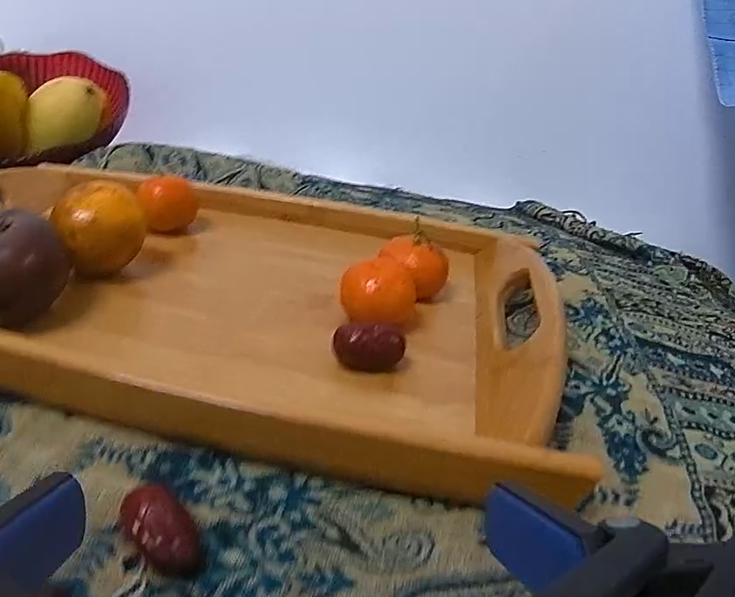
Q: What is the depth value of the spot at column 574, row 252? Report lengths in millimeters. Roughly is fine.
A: 546 millimeters
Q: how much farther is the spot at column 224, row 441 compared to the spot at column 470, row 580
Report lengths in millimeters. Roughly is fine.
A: 29 millimeters
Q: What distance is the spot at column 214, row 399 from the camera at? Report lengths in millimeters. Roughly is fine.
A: 216 millimeters
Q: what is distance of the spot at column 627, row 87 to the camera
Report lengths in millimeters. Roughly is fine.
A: 704 millimeters
